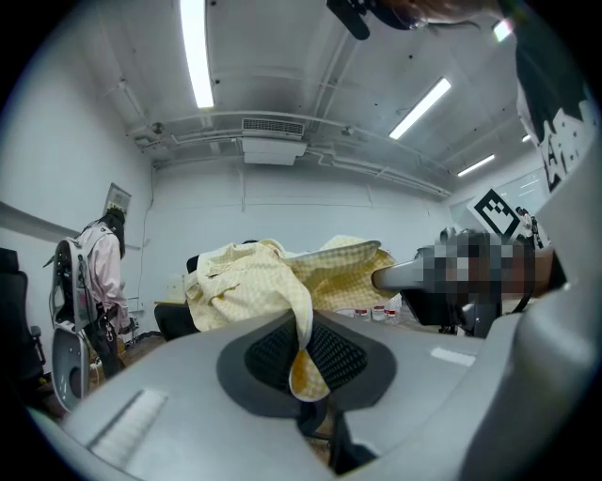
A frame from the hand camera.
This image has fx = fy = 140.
### Depth reading at point <387, 217>?
A: 5.3 meters
B: 1.7 meters
C: 1.0 meters
D: 3.0 meters
D: 3.0 meters

### how far apart point <320, 153> and point <226, 122>
A: 2.7 meters
B: 1.1 meters
C: 1.7 meters
D: 4.3 meters
C: 1.7 meters

### Find the distance between point <415, 162> and the camera.
A: 0.9 meters
B: 0.4 meters
C: 1.7 meters
D: 3.2 meters
D: 3.2 meters

### Where along the depth axis is point <252, 130>, counting from the camera?
A: 3.7 meters
B: 1.7 meters
C: 2.5 meters
B: 1.7 meters

### Looking at this photo, what's the depth of point <397, 187>?
A: 3.4 meters
B: 15.7 meters
C: 33.7 meters
D: 7.3 meters
A: 3.4 meters

### Determine the distance from point <252, 130> to point <397, 187>.
A: 2.0 meters
B: 3.8 meters
C: 7.2 meters
D: 1.1 meters
B: 3.8 meters

